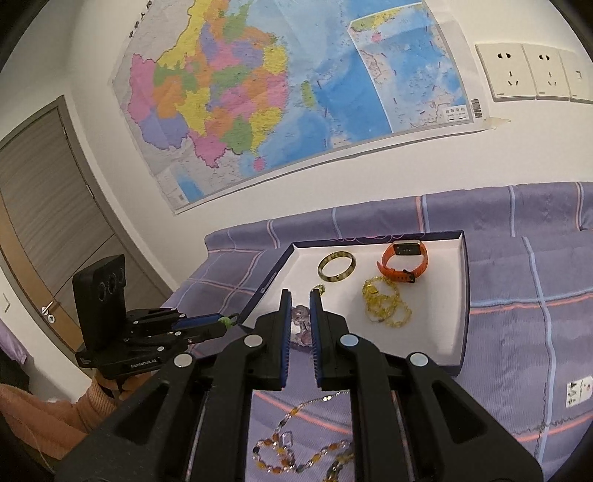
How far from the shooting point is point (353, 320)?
0.873 ft

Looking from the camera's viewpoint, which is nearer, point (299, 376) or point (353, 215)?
point (299, 376)

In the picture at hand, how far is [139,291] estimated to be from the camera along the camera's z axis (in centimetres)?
124.5

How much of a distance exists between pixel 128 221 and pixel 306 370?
1.526 metres

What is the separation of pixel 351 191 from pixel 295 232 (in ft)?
0.518

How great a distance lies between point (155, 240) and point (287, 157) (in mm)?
1084

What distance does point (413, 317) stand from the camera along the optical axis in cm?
22.6

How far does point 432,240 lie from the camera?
0.919ft

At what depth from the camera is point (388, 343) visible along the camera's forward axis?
0.217m

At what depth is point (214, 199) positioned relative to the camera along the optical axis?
617mm

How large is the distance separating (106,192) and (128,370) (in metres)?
1.514

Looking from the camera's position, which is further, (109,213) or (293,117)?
(109,213)

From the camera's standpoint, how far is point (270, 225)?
0.535 meters

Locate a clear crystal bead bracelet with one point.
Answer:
[302, 321]

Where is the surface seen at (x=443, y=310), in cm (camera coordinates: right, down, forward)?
(16.5, 8.2, 21.2)

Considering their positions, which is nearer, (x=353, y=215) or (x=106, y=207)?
(x=353, y=215)

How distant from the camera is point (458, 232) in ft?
0.824

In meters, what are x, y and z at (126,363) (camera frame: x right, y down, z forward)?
(-0.148, 0.107, 0.131)
